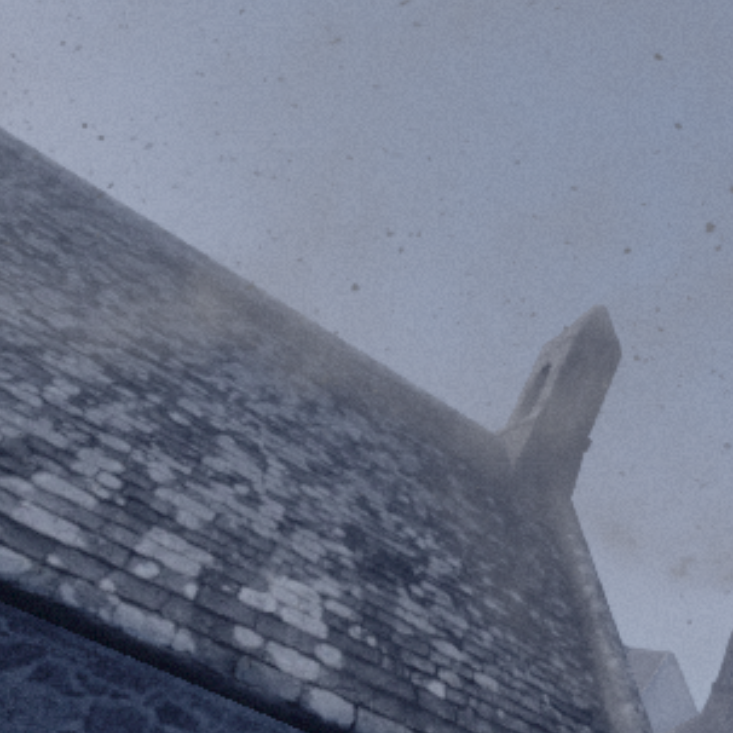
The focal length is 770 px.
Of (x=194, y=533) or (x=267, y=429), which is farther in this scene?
(x=267, y=429)

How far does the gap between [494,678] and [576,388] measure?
29.9 ft

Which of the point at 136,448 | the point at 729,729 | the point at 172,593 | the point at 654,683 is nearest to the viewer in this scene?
the point at 172,593

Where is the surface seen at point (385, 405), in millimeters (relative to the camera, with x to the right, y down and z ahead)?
(437, 769, 13885)

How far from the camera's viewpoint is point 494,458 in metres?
14.6

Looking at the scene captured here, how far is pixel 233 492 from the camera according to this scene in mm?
9289

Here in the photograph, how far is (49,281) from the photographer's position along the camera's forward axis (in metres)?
11.2

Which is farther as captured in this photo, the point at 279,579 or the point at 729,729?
the point at 729,729

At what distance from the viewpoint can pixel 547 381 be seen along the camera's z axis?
15908 millimetres

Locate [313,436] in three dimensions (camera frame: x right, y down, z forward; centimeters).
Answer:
(-68, 109, 1143)

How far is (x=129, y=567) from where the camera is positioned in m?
7.46

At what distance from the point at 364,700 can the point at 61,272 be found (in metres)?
7.27

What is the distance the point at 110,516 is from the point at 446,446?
23.0ft

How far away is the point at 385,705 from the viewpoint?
24.5 feet

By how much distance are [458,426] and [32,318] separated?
7.55 m

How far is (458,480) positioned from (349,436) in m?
2.11

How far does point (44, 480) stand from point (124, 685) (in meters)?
2.18

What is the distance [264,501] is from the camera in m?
9.44

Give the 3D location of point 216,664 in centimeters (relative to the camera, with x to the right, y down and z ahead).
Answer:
(-129, 267, 689)

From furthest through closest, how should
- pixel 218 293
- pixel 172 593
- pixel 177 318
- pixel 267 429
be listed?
pixel 218 293 > pixel 177 318 > pixel 267 429 > pixel 172 593

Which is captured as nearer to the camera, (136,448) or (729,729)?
(136,448)

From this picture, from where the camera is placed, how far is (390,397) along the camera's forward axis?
14.3m

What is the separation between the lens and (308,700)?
703 cm
